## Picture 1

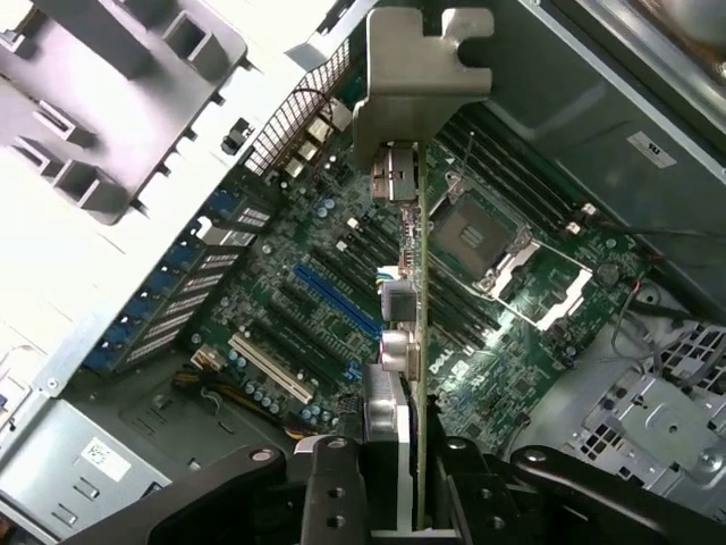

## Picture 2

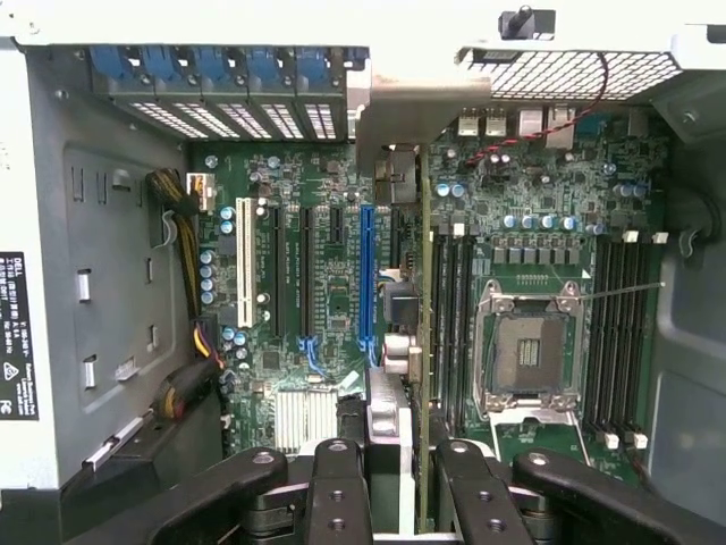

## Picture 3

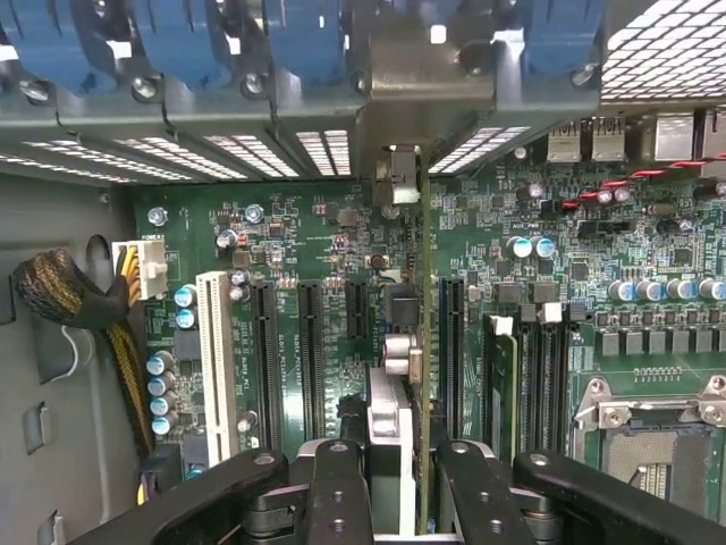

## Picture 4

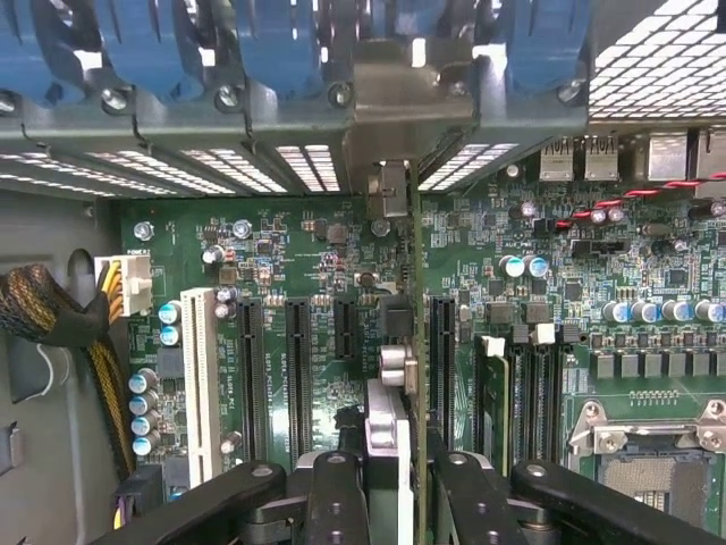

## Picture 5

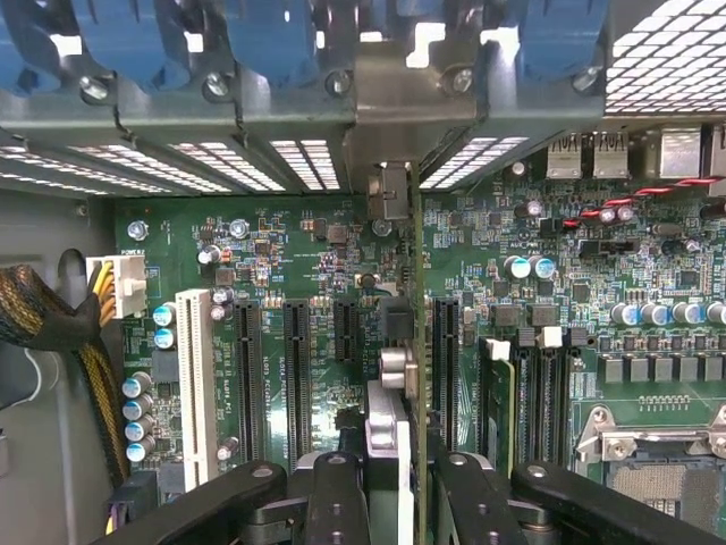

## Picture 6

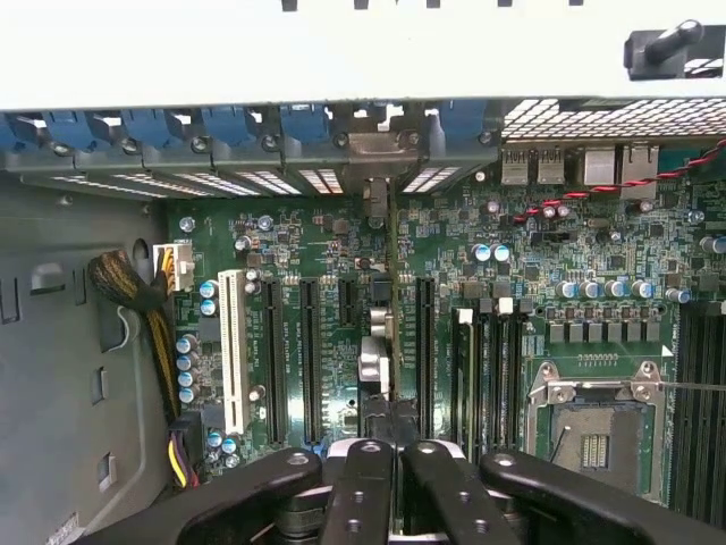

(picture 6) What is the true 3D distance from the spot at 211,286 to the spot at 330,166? roughly 12.7 centimeters
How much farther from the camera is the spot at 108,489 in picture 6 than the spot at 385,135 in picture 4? 10.5 centimeters
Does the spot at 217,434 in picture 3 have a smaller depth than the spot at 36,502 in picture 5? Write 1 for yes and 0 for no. 0
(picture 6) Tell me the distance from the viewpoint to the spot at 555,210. roughly 22.7 centimeters
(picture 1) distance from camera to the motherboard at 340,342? roughly 39.2 centimeters
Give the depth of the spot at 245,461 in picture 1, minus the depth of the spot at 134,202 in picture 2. -13.4 centimeters
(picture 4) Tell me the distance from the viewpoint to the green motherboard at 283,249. roughly 19.0 centimeters
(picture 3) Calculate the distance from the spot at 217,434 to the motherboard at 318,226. roughly 9.9 centimeters
